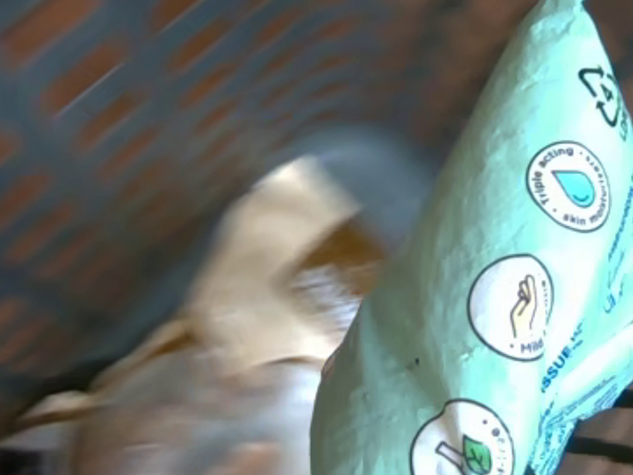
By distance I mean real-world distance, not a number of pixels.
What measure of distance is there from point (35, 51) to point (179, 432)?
16.2 cm

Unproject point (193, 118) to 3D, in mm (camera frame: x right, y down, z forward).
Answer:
(-43, -42, 216)

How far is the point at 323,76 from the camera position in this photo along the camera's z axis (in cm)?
27.2

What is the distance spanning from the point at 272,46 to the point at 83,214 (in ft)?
0.295

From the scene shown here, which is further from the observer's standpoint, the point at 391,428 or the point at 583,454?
the point at 583,454

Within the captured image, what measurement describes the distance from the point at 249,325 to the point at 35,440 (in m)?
0.101

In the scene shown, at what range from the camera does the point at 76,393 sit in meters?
0.266

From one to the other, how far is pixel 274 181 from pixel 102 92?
0.149m

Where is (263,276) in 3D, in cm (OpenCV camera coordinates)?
(-2.3, 1.8, 26.4)

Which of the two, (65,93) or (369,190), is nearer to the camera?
(65,93)

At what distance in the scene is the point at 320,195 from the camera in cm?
31.5

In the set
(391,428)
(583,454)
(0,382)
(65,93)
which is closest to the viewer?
(391,428)

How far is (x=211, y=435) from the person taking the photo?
244 mm

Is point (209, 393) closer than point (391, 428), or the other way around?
point (391, 428)

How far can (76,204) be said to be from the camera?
0.194m

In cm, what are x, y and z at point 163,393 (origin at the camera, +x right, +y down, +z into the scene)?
(-6.4, 6.7, 25.4)

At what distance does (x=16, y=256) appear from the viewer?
18.9 centimetres

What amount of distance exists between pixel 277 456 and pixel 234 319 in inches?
2.40

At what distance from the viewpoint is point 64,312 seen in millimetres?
239

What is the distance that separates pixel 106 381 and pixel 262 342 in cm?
7.6

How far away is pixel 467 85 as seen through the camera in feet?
0.866

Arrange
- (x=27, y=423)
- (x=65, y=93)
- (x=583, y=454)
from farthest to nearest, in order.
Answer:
(x=583, y=454), (x=27, y=423), (x=65, y=93)

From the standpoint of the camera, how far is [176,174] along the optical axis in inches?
9.17
